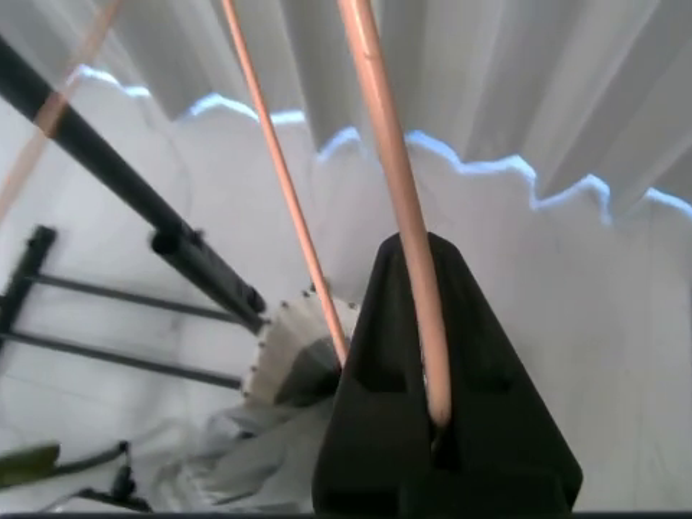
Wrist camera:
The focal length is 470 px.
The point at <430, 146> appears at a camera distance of 1229 mm.
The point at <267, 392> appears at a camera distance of 693 mm.
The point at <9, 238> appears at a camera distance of 1250 mm.
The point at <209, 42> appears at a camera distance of 1118 mm.
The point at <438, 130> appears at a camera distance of 1159 mm.
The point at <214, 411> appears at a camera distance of 1060 mm.
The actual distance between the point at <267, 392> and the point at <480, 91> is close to 718 mm.
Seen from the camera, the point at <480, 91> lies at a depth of 949 mm.
